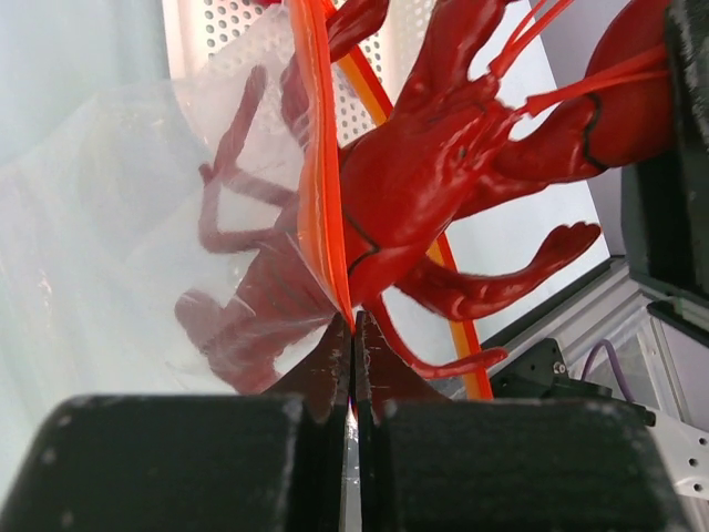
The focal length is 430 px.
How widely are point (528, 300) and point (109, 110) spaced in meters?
0.462

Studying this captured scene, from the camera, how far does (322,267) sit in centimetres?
13.2

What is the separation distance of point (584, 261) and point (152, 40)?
541 mm

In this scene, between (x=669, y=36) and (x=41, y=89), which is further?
(x=41, y=89)

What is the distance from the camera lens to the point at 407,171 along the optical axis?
0.132m

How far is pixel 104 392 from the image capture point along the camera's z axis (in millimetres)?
314

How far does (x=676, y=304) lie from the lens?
136mm

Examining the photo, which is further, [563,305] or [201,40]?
[563,305]

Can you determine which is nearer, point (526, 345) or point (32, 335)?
point (32, 335)

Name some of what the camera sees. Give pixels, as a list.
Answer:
- red zipper strip [317, 190]
- clear zip-top bag [132, 200]

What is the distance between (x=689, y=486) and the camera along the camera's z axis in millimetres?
323

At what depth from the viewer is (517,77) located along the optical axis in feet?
1.712

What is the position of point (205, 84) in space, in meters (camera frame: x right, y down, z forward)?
(-0.125, -0.151, 0.351)

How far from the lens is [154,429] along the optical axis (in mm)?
33

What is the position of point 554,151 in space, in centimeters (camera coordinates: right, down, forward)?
(5.9, -3.5, 12.9)

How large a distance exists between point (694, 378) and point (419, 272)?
0.668 meters

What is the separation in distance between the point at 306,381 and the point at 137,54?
35.1cm

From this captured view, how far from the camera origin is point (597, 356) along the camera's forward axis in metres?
0.556
